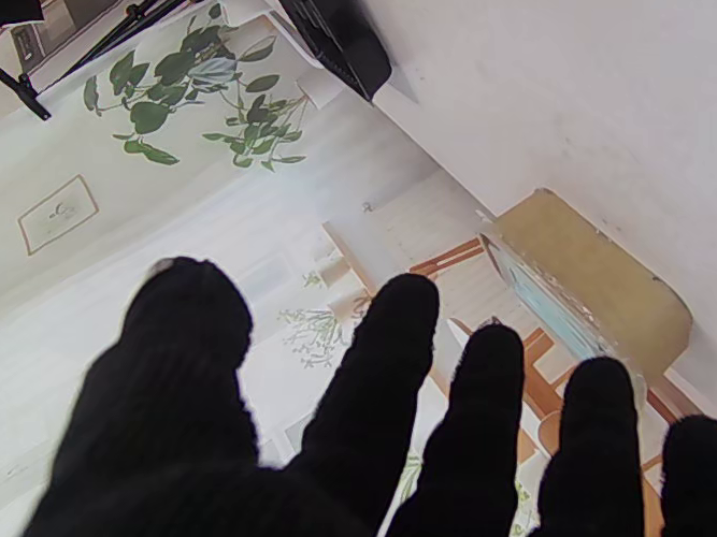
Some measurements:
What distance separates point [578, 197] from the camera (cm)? 36 centimeters
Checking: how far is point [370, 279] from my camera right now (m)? 0.73 meters
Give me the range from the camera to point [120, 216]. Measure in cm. 93 centimeters
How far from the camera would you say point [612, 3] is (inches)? 8 inches
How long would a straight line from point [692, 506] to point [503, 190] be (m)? 0.39 meters
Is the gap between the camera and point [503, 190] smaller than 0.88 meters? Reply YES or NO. YES
